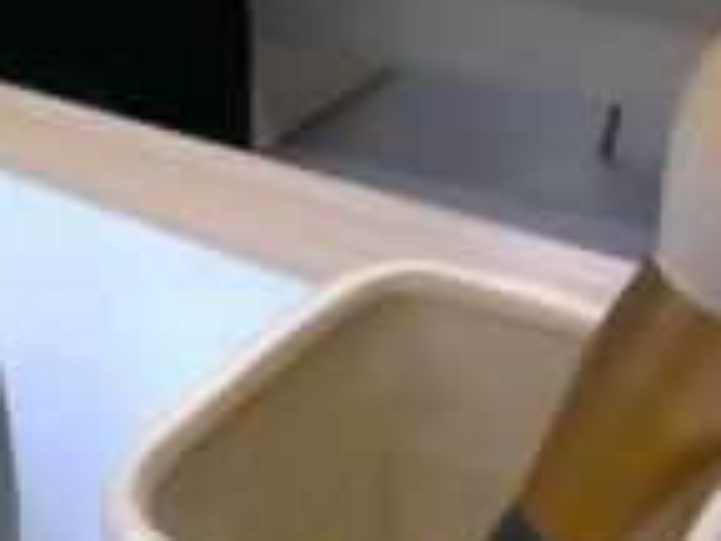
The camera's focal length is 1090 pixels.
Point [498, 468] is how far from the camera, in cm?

Depth: 20.5 cm.

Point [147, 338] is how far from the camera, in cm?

Depth: 37.2 cm.

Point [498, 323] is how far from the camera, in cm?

Depth: 18.8 cm.

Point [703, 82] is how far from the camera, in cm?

Depth: 13.4 cm.

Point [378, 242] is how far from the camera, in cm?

Depth: 44.9 cm.

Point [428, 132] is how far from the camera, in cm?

Depth: 202.0 cm.

